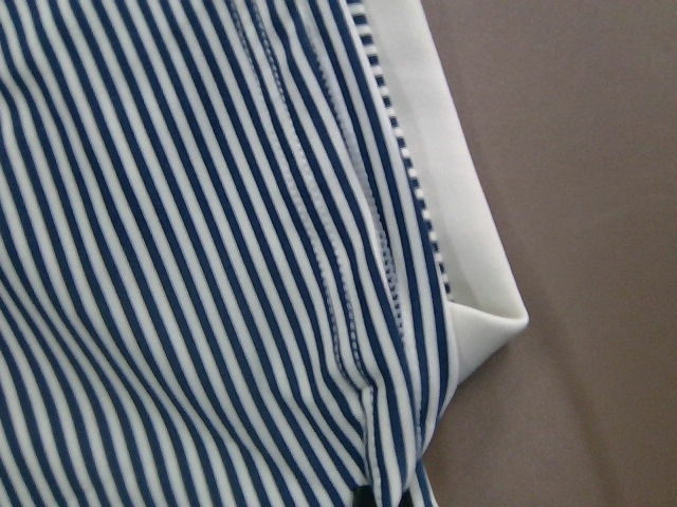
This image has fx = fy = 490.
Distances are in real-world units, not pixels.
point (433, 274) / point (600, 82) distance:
8.6 cm
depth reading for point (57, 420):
14.6 cm
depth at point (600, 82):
16.0 cm
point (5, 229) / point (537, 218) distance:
16.4 cm
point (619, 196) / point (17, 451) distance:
20.3 cm
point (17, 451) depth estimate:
14.5 cm
